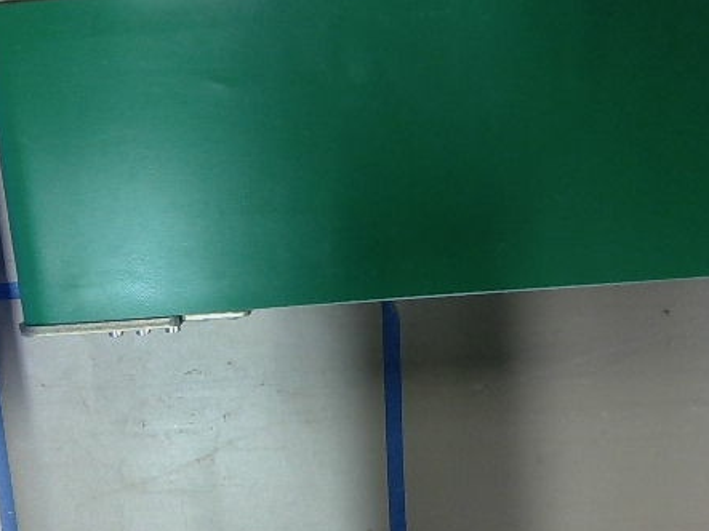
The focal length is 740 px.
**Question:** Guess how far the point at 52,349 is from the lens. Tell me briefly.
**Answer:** The camera is 16.9 inches from the point at 52,349.

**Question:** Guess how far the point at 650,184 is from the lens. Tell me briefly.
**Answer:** The camera is 14.3 inches from the point at 650,184.

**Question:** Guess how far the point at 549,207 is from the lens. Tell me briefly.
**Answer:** The camera is 14.3 inches from the point at 549,207.

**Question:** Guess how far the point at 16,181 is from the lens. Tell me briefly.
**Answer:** The camera is 13.8 inches from the point at 16,181.

